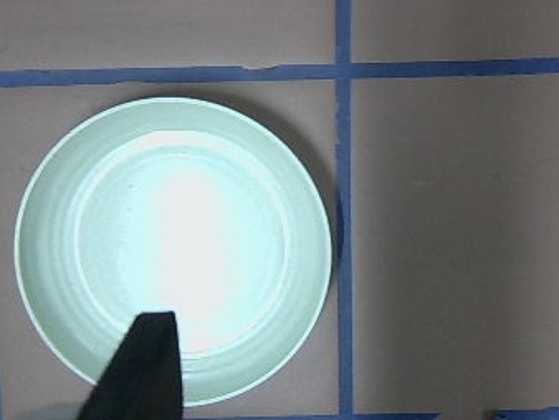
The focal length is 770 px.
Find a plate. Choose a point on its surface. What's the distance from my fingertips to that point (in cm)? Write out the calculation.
Where the fingertips would meet: at (410, 336), depth ≈ 15.9 cm
Plate: at (172, 205), depth ≈ 49.9 cm
Ahead = object depth - fingertip depth = 49.9 - 15.9 = 34.0 cm
Right of the fingertips ≈ -12.9 cm
Down from the fingertips ≈ -0.2 cm
Straight-line distance = √(ahead² + right² + down²) = √(34.0² + (-12.9)² + (-0.2)²) = 36.4 cm
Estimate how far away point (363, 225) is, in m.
0.51
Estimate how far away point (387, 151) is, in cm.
50.6
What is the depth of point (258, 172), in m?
0.49
